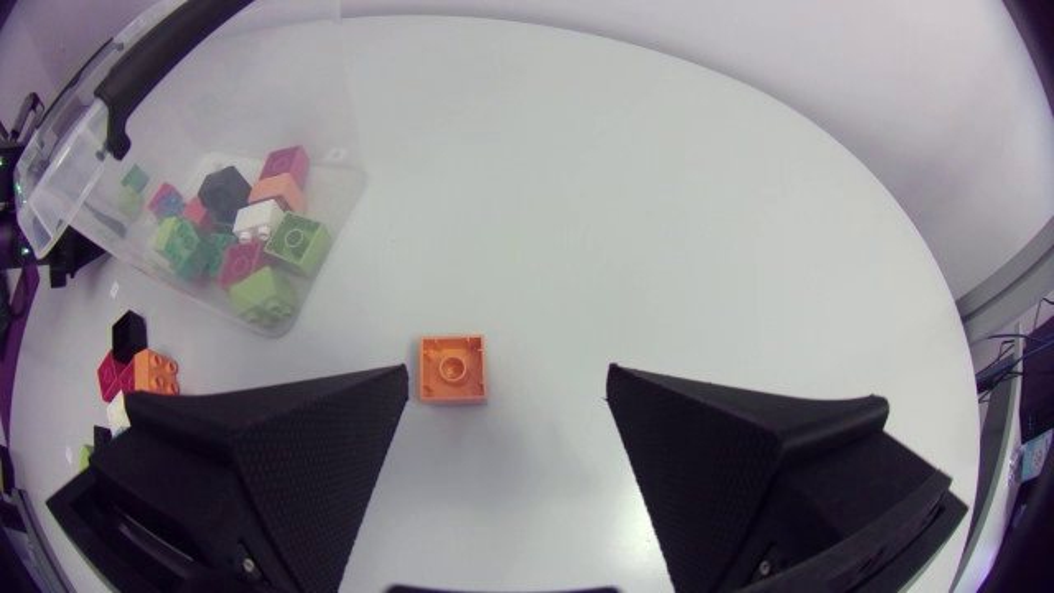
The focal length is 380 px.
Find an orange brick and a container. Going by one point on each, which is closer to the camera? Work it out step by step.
Orange brick: pixel (452, 354), depth ≈ 18.8 cm
Container: pixel (242, 211), depth ≈ 14.5 cm
Comparison: 14.5 < 18.8
Closer to the camera: container
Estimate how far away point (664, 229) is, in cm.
23.8
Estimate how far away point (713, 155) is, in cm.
27.4
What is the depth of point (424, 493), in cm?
16.5
